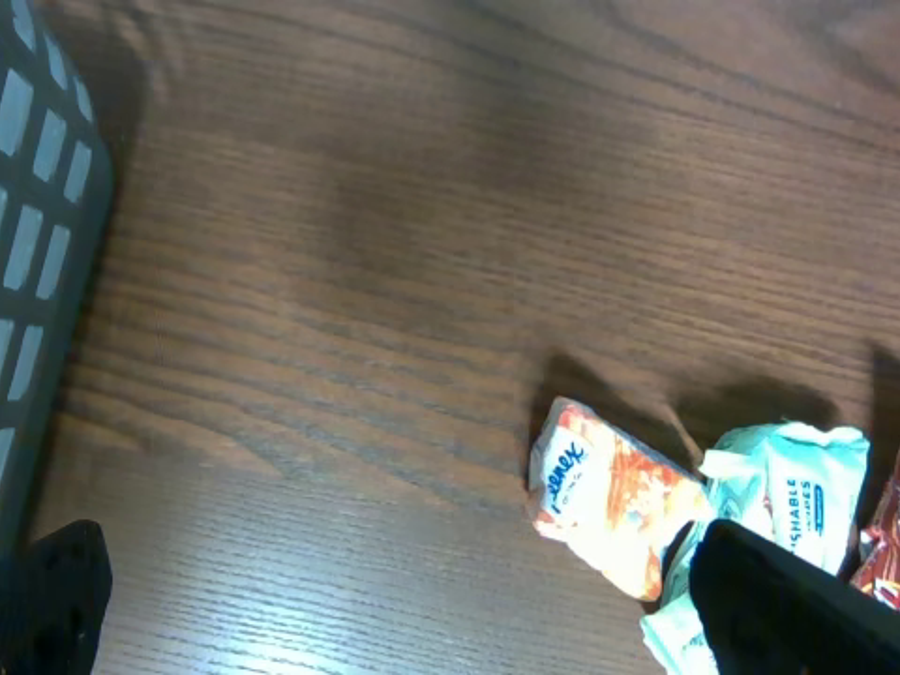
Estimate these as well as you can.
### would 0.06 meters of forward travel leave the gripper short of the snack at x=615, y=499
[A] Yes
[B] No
A

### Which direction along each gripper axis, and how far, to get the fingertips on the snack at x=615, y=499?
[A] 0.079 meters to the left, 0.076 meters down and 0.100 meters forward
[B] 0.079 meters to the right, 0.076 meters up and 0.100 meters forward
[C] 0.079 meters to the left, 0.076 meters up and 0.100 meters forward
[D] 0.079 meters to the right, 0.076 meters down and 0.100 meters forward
D

